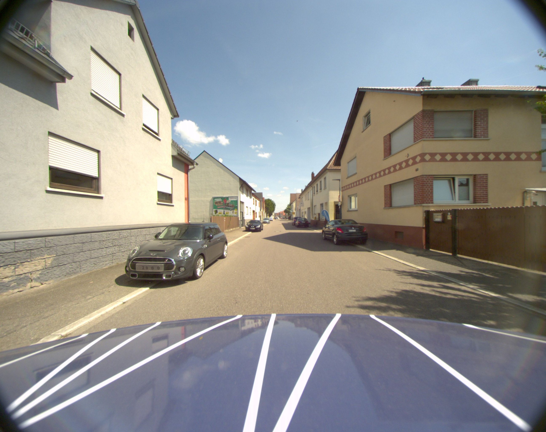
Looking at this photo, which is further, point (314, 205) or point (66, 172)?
point (314, 205)

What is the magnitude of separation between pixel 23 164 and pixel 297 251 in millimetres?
8770

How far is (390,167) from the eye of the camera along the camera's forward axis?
411 inches

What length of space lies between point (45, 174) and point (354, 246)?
11.9 meters

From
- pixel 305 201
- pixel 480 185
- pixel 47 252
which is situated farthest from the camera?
pixel 305 201

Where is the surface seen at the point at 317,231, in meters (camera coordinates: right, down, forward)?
(4.98, 1.48, 21.99)

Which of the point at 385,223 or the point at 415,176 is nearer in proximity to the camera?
the point at 415,176

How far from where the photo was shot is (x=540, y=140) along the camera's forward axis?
8.26 metres

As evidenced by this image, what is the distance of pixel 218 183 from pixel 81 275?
23.5 meters

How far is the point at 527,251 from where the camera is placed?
15.9 feet

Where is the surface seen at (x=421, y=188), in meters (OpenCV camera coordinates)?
(6.39, -1.29, 8.31)

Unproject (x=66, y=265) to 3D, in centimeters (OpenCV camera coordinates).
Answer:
(-514, 118, 475)

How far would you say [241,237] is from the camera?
53.6 feet

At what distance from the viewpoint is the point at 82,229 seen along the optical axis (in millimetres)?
5205

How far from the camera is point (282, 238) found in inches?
597

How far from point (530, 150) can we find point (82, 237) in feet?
55.1

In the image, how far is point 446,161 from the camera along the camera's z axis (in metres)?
8.17

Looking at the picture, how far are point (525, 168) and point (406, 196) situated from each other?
4.57 meters

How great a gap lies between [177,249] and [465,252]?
29.9ft

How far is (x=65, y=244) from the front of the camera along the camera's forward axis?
4.72 meters

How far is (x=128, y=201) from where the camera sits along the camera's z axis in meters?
6.81

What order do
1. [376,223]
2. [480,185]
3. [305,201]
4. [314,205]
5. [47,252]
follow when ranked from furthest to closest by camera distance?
1. [305,201]
2. [314,205]
3. [376,223]
4. [480,185]
5. [47,252]

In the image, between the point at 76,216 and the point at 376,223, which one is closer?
the point at 76,216
